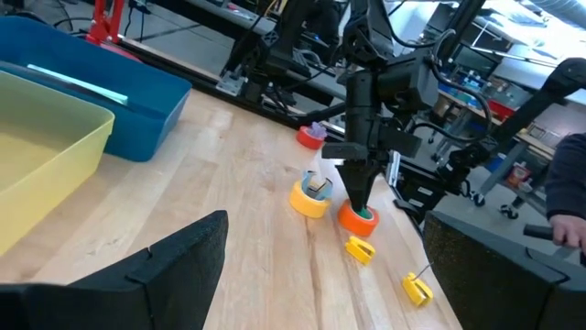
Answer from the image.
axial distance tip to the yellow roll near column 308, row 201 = 0.288 metres
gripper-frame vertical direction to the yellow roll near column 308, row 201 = down
